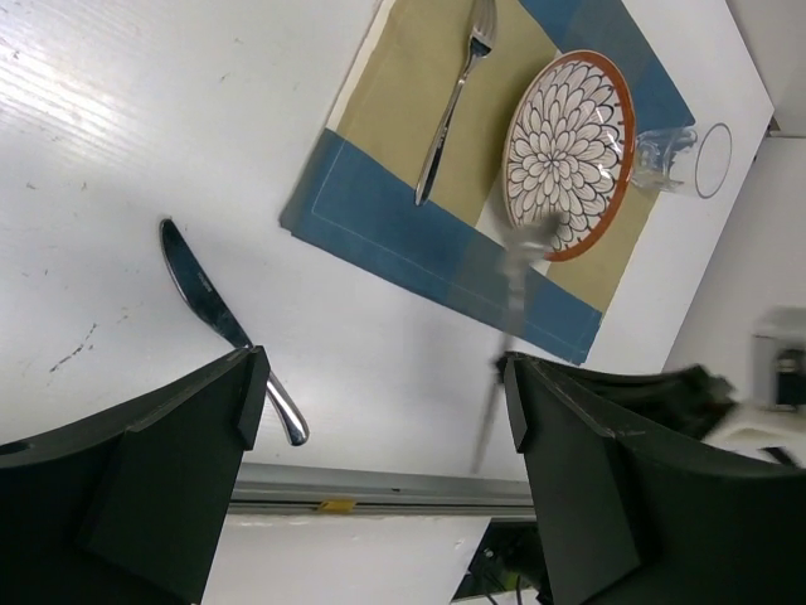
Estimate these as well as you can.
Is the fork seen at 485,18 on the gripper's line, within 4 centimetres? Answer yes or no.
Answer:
no
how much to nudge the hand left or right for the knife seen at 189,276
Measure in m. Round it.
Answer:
left by 0.14 metres
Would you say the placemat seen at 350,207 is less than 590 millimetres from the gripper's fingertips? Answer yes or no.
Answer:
yes
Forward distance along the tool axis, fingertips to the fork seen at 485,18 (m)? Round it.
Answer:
0.38 metres
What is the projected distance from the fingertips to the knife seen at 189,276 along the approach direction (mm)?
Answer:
151 millimetres
